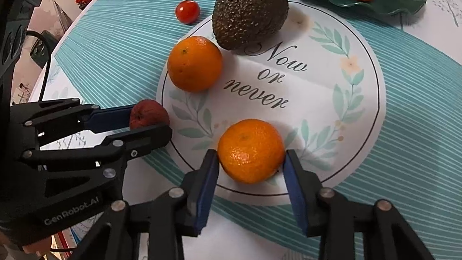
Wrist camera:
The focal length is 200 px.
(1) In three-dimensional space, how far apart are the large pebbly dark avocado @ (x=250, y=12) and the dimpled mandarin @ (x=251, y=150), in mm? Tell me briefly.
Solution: From the large pebbly dark avocado @ (x=250, y=12) to the dimpled mandarin @ (x=251, y=150) it is 98 millimeters.
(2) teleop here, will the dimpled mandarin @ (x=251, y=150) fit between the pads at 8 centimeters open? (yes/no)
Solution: yes
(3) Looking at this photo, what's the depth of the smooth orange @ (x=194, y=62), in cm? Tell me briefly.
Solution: Relative to the camera, the smooth orange @ (x=194, y=62) sits at a depth of 13.8 centimeters.
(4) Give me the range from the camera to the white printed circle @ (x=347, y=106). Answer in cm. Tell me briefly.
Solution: The distance between the lens and the white printed circle @ (x=347, y=106) is 13.9 centimeters.
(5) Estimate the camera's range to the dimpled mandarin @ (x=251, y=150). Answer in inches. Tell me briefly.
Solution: Seen from the camera, the dimpled mandarin @ (x=251, y=150) lies at a depth of 4.0 inches.
